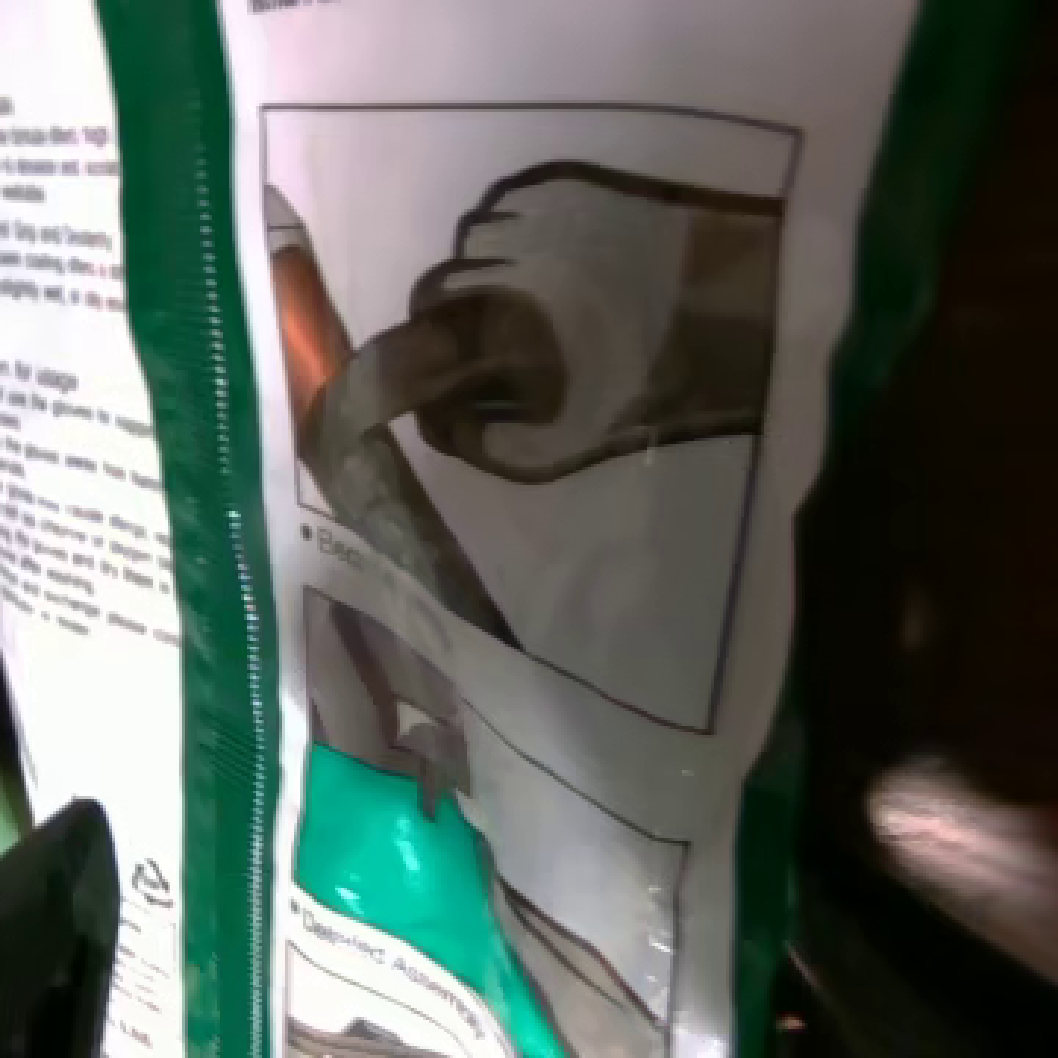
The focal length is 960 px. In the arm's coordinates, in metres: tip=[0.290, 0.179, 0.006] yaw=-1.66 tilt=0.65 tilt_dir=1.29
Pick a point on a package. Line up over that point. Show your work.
Package: pixel (427, 268)
Spot straight below the gripper: (472, 813)
Error right in the image ≈ -0.009 m
Error up in the image ≈ 0.057 m
Image right, in the arm's axes = (cos(yaw), sin(yaw)) = (cos(-1.66), sin(-1.66)) = (-0.089, -0.996)
Image up, in the arm's axes = (-sin(yaw), cos(yaw)) = (0.996, -0.089)
Move = error right × image right + error up × image up = -0.009 × (-0.089, -0.996) + 0.057 × (0.996, -0.089) = (0.058, 0.004) m
Target = tip + move = (0.290, 0.179) + (0.058, 0.004) = (0.348, 0.183) m
Length of the move = √(0.058² + 0.004²) = 0.058 m
Lined up already (within 0.02 m)? 0.058 ≥ 0.02, so no
